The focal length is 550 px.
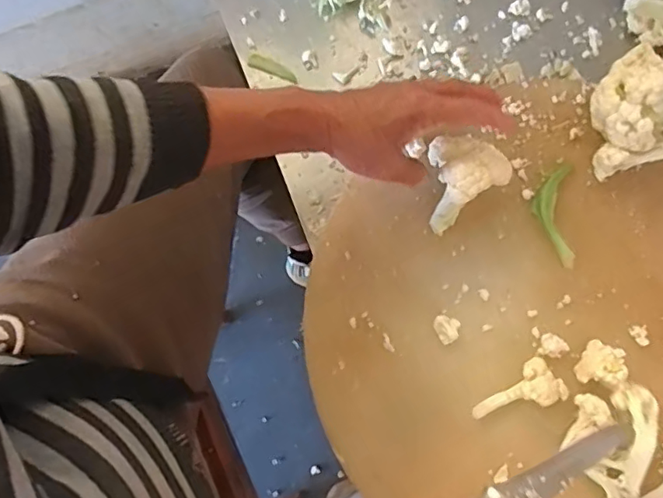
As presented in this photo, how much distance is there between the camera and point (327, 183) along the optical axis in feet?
1.702

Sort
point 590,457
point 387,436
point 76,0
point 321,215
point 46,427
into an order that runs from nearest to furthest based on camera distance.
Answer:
point 46,427
point 590,457
point 387,436
point 321,215
point 76,0

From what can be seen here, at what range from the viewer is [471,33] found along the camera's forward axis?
1.762ft

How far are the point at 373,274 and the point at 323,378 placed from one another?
9.6 centimetres

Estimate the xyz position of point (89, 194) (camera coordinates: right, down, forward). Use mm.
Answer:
(-137, -31, 322)

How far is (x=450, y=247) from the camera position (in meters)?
0.469

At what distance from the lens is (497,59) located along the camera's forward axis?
20.87 inches

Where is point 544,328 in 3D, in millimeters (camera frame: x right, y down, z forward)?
(177, 66, 454)

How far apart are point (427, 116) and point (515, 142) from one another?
0.135 metres

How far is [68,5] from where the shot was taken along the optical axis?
0.801m

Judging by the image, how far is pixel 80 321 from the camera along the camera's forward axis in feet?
1.399

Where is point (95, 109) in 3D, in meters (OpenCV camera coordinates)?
(-0.126, -0.074, 0.302)

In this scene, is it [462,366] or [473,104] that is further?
[462,366]

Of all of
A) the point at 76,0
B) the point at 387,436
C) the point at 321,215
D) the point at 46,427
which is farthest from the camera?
the point at 76,0

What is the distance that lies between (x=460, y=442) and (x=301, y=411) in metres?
0.512

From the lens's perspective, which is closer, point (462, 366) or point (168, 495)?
point (168, 495)

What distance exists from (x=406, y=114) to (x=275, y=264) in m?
0.609

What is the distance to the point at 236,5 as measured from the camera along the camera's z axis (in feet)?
1.828

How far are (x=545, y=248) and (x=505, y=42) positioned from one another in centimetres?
21.1

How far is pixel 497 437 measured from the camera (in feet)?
1.442

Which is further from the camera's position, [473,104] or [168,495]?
[473,104]

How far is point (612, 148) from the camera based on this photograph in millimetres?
439

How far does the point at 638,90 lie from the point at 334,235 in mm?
260
